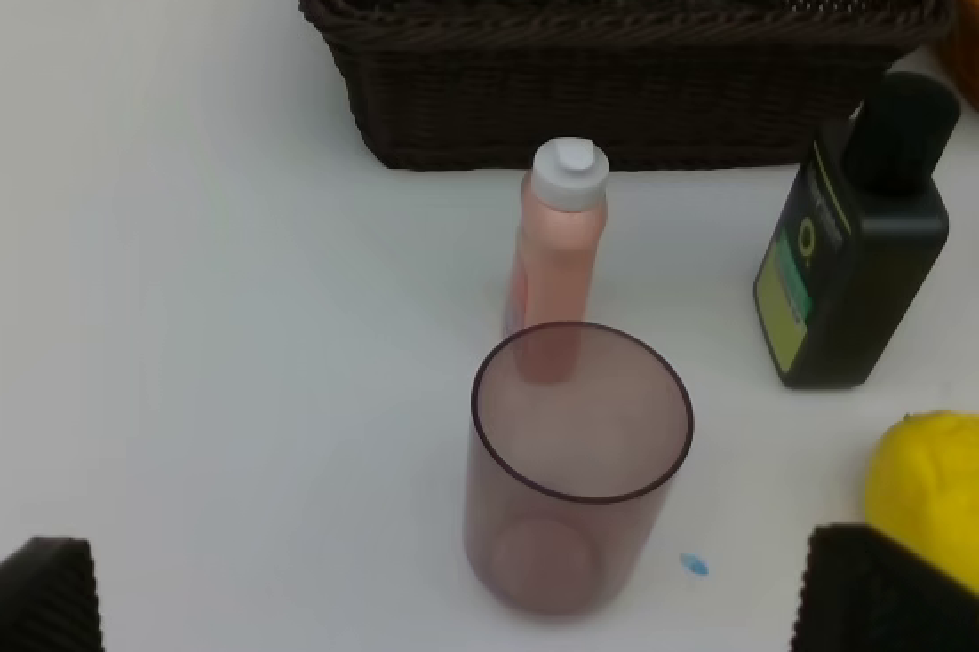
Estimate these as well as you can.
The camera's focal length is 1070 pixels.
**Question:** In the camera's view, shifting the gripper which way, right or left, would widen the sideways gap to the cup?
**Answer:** Left.

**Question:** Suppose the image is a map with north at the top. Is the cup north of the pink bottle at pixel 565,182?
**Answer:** No.

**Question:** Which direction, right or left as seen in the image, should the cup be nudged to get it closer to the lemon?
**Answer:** Right.

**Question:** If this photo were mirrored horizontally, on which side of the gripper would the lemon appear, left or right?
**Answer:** Left.

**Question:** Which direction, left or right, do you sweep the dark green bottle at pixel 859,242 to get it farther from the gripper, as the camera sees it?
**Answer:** Right.

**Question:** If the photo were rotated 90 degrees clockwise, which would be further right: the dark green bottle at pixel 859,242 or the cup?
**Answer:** The dark green bottle.

